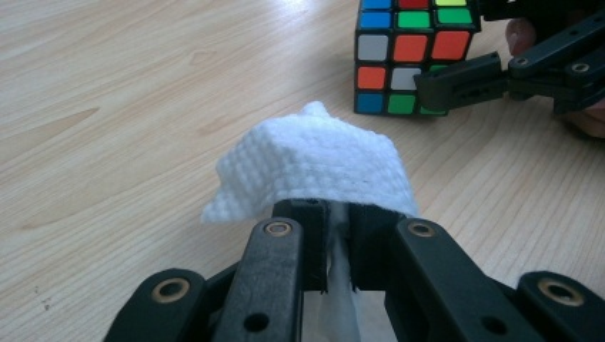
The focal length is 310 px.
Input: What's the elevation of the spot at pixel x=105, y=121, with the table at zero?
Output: Its height is 0.0 in.
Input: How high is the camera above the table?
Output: It's 5.5 in up.
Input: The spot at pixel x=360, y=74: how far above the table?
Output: Its height is 1.1 in.
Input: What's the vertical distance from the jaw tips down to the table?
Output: The tips are 1.7 in up.
